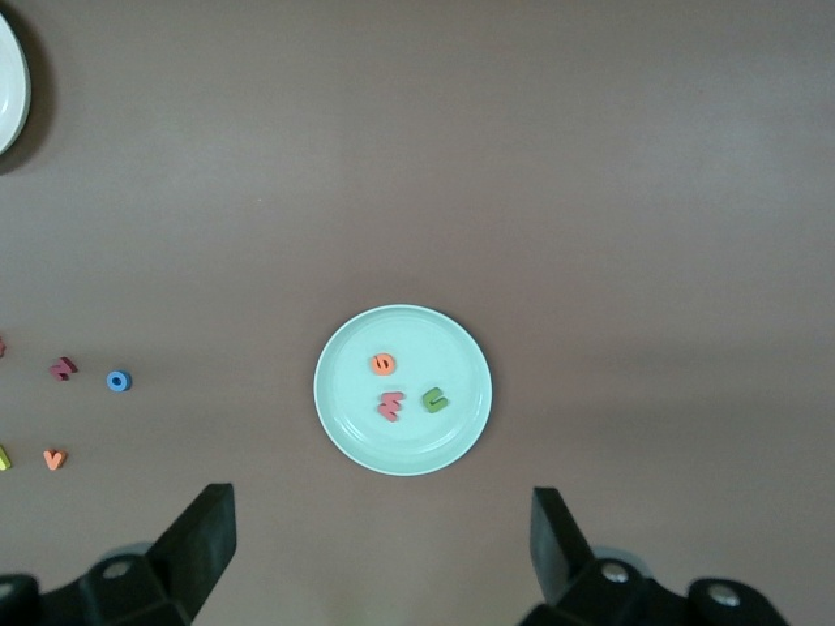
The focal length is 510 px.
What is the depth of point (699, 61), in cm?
50.9
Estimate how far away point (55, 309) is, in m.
0.59
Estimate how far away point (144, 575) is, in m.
0.11
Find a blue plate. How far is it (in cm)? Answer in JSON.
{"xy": [424, 436], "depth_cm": 58.9}
